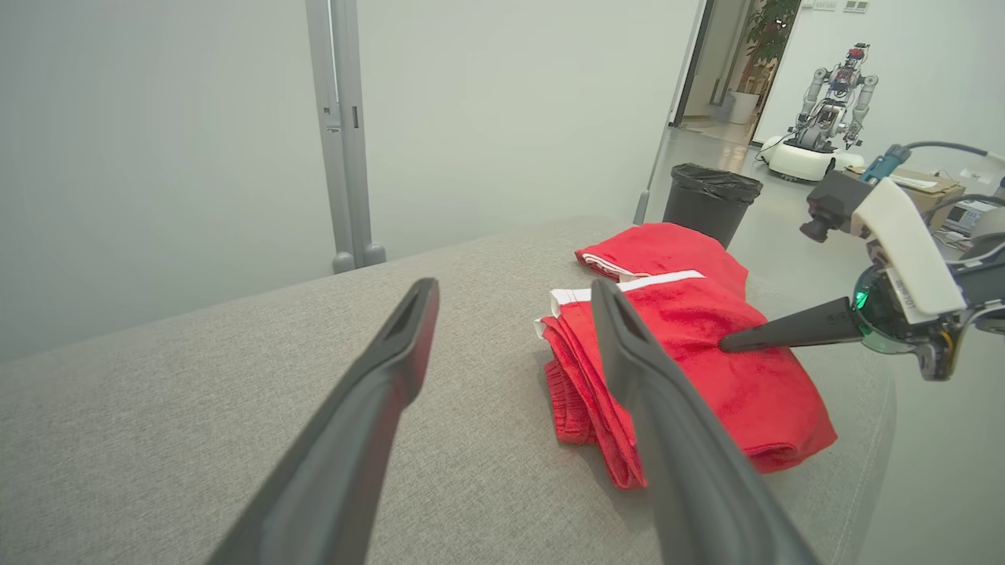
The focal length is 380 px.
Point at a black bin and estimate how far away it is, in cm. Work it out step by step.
Pixel: (710, 195)
Endpoints: (670, 183), (744, 215)
Apparent span = √((744 - 670)² + (215 - 183)²) = 81 px
True span ≈ 24.7 cm
Distance = focal length · true span / apparent span = 380 · 24.7 / 81 = 115.9 cm
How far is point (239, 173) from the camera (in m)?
0.577
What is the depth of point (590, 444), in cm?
27.2
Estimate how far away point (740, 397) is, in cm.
25.0
